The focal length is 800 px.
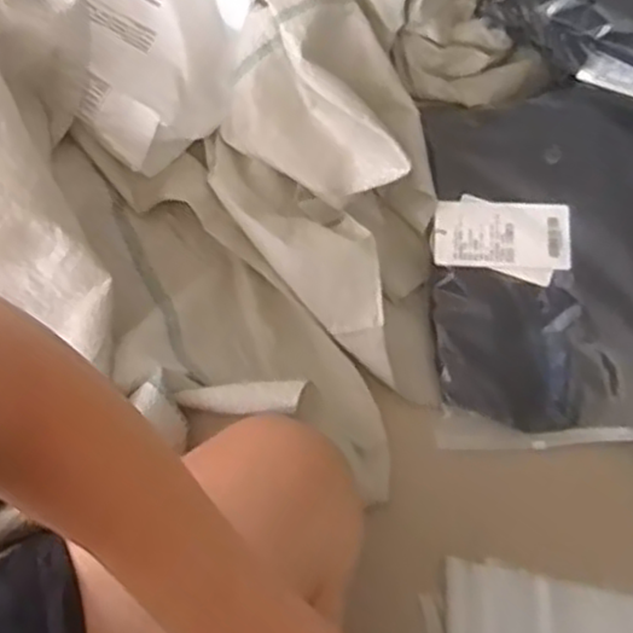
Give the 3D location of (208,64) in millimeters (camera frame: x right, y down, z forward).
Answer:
(-115, -271, 827)

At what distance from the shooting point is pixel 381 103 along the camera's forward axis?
81.8cm

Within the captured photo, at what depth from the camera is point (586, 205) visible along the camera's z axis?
78.9 cm

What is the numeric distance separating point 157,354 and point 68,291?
9.9 cm

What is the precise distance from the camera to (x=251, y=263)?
782mm

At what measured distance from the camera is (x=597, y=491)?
0.767 metres

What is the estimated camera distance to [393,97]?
2.699ft

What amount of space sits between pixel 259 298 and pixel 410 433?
183 millimetres

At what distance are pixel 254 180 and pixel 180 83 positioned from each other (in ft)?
0.454

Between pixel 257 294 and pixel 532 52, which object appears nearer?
pixel 257 294

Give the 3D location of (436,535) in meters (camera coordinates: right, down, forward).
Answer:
(0.098, 0.182, 0.740)

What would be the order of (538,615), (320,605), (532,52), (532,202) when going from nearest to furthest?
(320,605) → (538,615) → (532,202) → (532,52)

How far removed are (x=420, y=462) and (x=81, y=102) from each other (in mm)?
473

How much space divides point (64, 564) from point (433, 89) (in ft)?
1.955

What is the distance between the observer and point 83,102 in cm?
76.8

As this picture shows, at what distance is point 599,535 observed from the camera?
2.468 feet

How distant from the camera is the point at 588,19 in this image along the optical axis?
0.798 metres

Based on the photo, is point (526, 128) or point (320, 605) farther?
point (526, 128)

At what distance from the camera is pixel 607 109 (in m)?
0.797

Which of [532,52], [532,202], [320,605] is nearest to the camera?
[320,605]

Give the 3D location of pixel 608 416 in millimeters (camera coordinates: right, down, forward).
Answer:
(253, 83, 779)

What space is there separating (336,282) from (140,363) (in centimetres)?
20.2
